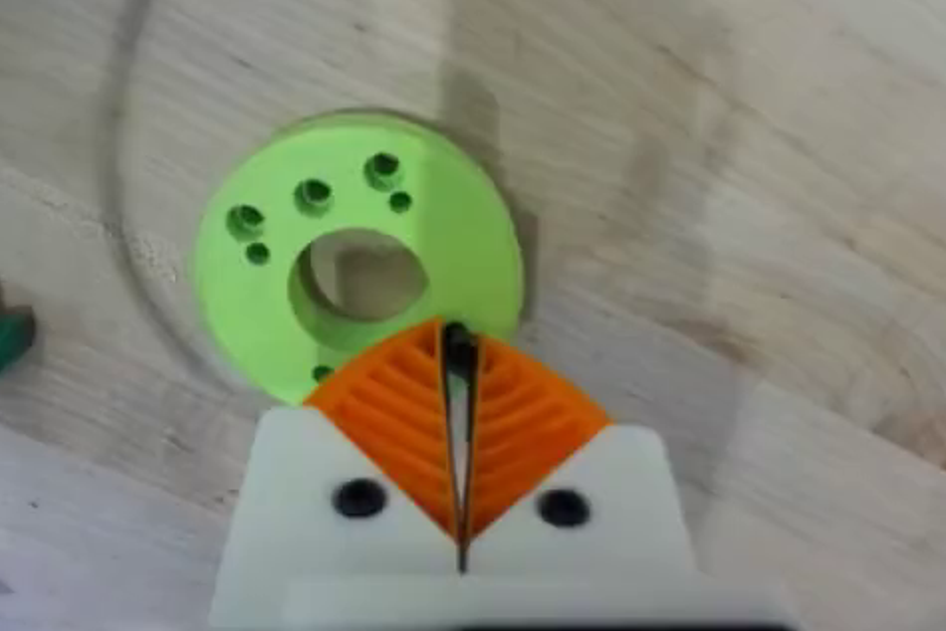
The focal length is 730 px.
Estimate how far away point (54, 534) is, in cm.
26.4
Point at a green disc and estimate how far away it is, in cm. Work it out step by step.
Position in the image: (357, 172)
Opposite edges: (198, 294), (500, 199)
Size in the image = √((500 − 198)² + (294 − 199)²) = 317 px
True size ≈ 8.7 cm
Distance = focal length × true size / size in the image = 730 × 8.7 / 317 = 20.0 cm
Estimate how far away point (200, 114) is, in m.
0.195
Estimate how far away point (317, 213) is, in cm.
19.0
